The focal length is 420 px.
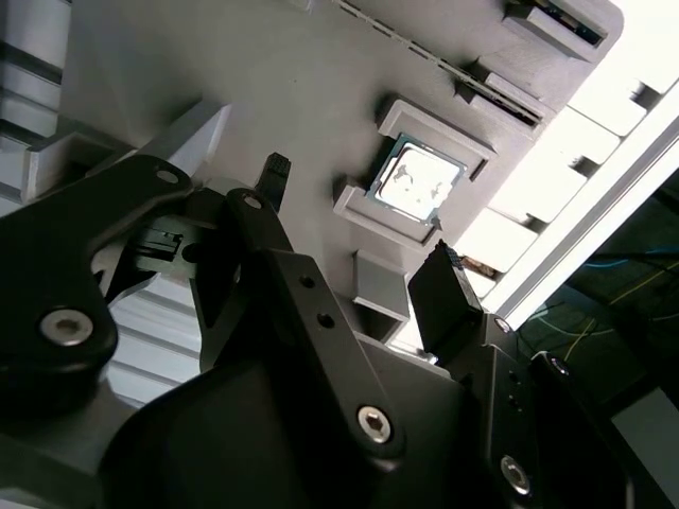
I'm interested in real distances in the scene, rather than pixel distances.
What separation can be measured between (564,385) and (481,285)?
16.6cm

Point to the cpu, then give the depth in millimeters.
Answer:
(416, 177), 206 millimeters

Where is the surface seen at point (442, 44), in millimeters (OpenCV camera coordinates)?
(47, -93, 186)

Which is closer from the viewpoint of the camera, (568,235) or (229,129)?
(229,129)

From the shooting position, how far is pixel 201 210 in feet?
0.370

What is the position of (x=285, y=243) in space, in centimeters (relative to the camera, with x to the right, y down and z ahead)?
(-1.3, -0.2, 10.5)

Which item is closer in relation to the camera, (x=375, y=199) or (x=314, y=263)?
(x=314, y=263)

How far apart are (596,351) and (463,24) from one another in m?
1.566

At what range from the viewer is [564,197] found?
232 millimetres

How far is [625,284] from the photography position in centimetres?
126.4

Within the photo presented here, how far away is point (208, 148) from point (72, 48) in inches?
2.88

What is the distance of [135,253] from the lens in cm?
10.7

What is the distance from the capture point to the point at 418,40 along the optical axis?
186 millimetres

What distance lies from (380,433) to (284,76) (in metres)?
0.174

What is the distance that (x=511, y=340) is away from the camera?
121 mm

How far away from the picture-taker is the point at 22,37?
0.195m

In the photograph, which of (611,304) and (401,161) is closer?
(401,161)

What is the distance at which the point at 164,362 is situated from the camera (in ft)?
1.035
